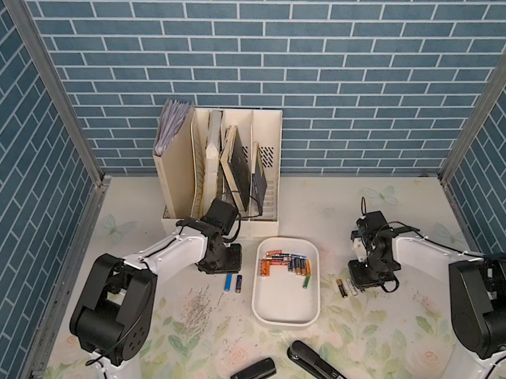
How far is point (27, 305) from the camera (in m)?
0.90
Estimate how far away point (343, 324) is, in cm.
90.9
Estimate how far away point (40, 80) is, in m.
0.96
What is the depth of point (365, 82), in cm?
100.9
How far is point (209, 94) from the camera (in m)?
1.04
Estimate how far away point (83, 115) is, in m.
1.09
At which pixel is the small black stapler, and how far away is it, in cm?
(250, 375), 79.5 cm
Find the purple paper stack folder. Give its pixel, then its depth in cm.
(174, 114), 95.8 cm
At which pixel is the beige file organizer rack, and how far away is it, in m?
(232, 157), 0.974 m
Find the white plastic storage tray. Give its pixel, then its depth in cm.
(288, 303), 94.6 cm
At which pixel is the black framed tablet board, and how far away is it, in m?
(237, 169), 1.023 m
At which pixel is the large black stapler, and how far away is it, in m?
(320, 368), 0.808 m
